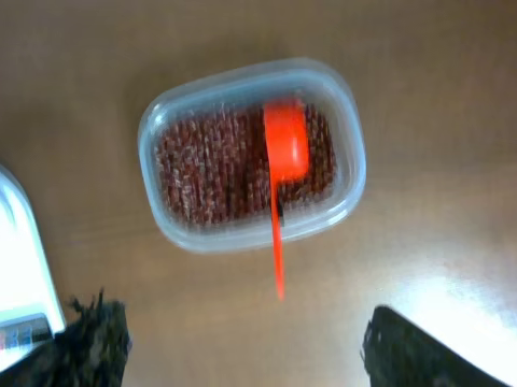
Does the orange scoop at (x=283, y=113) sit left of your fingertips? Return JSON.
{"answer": false}
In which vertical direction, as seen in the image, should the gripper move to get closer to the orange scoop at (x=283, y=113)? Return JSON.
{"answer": "up"}
